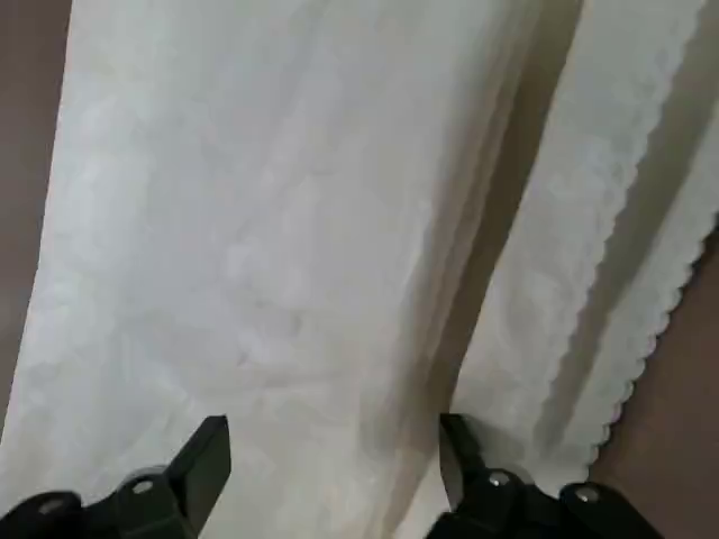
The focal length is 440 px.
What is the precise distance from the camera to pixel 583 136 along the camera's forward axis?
0.117 meters

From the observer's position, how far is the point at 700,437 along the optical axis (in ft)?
0.361

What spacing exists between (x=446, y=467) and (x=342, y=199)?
0.108m

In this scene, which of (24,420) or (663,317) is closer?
(663,317)

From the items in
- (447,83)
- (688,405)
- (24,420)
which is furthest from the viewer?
(24,420)

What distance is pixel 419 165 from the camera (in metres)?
0.159

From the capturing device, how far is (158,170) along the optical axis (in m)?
0.257

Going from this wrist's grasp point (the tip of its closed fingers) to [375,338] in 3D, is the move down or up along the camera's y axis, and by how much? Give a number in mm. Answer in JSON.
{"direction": "up", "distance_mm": 28}

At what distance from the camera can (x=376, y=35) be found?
0.171m

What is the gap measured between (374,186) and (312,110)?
5.0cm

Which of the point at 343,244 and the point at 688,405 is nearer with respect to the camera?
the point at 688,405

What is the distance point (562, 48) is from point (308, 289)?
0.423 feet

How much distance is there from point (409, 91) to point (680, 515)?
0.153 m

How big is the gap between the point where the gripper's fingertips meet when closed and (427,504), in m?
0.045

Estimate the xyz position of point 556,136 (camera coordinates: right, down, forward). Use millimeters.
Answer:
(54, -38, 120)

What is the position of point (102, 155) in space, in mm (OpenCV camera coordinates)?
(-175, -79, 292)

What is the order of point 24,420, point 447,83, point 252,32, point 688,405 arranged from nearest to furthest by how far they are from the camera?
point 688,405
point 447,83
point 252,32
point 24,420

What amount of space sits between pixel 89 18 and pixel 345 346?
0.304 metres

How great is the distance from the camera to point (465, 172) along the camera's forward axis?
15.0cm

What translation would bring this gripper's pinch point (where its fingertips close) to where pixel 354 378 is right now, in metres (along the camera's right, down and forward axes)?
(0.006, -0.010, 0.023)

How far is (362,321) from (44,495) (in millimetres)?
110

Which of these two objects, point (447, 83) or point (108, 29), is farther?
point (108, 29)

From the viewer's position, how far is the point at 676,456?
11.2cm

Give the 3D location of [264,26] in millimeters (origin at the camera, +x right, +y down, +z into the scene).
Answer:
(-46, -118, 208)

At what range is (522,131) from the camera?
140 millimetres

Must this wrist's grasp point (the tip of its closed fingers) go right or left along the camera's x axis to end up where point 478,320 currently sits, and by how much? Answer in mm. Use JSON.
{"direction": "right", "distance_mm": 45}

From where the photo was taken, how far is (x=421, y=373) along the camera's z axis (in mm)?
160
